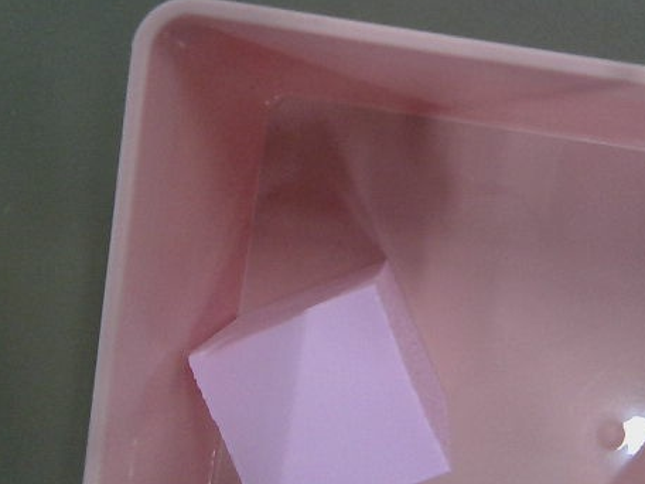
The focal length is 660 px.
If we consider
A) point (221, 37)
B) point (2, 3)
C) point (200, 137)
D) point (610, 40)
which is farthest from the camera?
point (2, 3)

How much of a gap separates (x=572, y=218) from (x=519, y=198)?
0.022m

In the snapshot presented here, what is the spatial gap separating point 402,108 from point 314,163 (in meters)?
0.040

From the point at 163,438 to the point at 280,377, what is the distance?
0.149ft

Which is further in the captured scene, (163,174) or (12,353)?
(12,353)

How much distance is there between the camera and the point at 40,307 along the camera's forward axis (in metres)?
0.282

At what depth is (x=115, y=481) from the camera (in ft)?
0.607

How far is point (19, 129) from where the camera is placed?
27.4 centimetres

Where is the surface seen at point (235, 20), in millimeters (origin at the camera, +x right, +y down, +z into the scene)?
(-20, -52, 155)

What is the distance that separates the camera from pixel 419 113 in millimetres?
250

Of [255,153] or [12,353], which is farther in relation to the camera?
[12,353]

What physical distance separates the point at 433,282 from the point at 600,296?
0.213 ft

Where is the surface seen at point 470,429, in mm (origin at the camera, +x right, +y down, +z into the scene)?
(59, 75, 263)

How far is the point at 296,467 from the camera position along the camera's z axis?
8.00 inches

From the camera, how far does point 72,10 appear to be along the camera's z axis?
26.5 cm

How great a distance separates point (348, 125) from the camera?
0.255m

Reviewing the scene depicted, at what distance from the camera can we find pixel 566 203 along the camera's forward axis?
9.72 inches

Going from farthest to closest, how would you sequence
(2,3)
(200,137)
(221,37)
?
1. (2,3)
2. (200,137)
3. (221,37)

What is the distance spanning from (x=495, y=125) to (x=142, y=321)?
0.147 metres

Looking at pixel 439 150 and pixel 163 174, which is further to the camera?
pixel 439 150

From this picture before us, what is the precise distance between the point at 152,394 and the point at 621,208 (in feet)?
0.591

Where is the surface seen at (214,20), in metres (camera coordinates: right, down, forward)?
(-0.026, -0.053, 0.157)

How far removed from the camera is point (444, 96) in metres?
0.220
